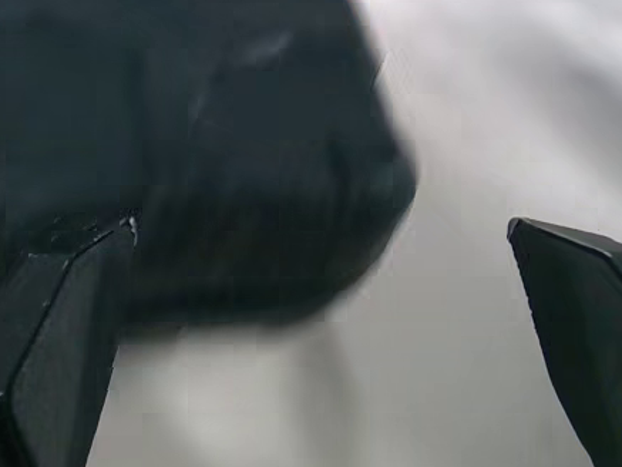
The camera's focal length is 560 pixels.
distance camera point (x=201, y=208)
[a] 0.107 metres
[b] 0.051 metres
a
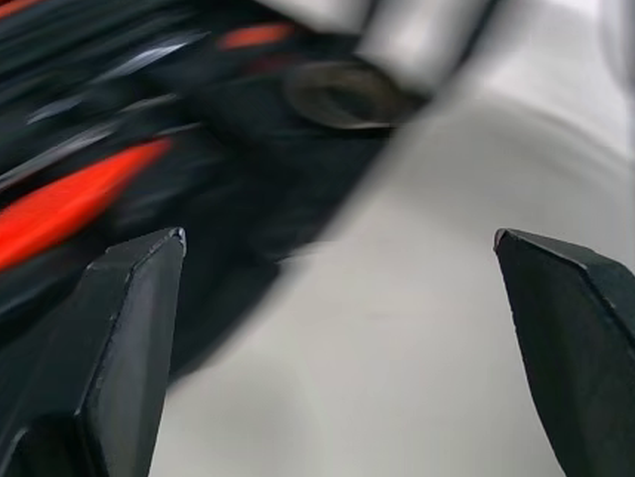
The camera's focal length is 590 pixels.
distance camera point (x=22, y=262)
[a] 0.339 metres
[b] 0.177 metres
b
